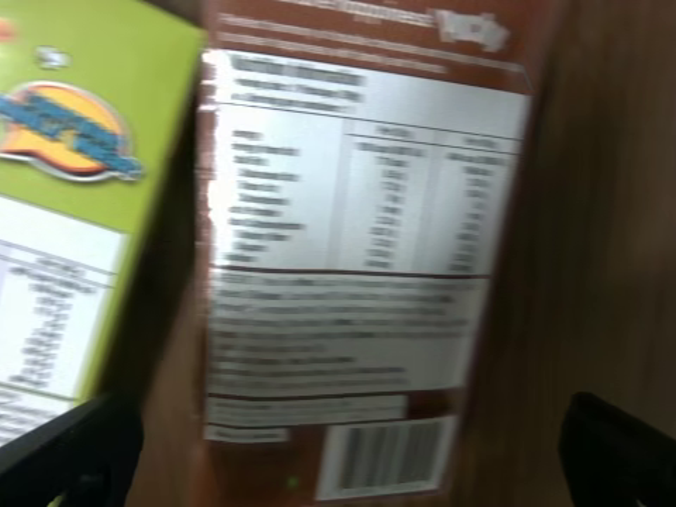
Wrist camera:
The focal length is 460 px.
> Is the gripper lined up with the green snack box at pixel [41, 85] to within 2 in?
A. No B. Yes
A. No
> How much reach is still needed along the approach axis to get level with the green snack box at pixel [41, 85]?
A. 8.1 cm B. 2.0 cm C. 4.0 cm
B. 2.0 cm
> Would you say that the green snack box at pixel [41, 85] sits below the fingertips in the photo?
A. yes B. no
B. no
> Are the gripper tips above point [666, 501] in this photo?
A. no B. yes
B. yes
